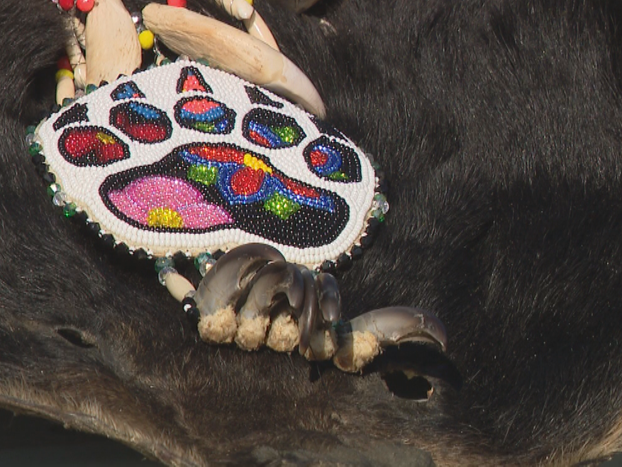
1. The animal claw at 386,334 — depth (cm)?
I'd estimate 48.0 centimetres.
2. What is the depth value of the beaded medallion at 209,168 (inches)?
Somewhere near 20.9 inches.
